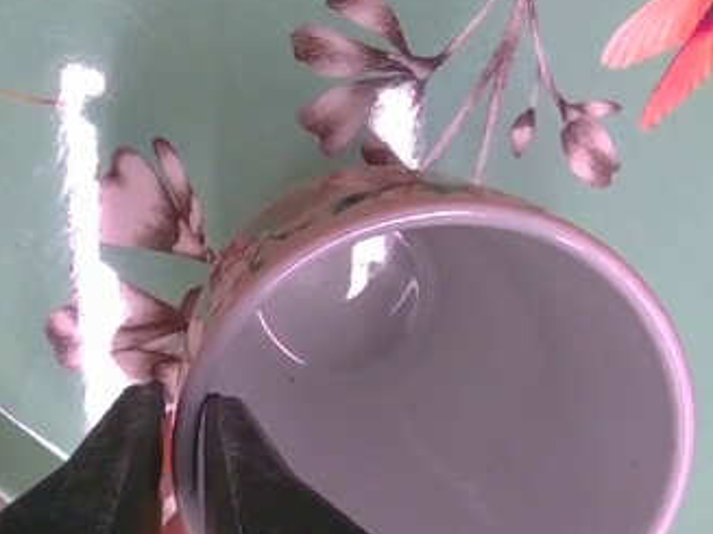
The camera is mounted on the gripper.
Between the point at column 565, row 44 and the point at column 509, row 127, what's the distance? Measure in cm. 2.3 centimetres
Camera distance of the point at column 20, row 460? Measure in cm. 24.0 centimetres
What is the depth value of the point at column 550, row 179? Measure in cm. 25.1 centimetres
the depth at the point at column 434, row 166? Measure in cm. 24.4 centimetres
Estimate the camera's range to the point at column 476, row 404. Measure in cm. 19.7 centimetres
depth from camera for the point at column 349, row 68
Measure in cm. 23.4 centimetres
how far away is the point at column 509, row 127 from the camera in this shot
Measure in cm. 24.5 centimetres
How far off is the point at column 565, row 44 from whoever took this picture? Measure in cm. 24.3 centimetres
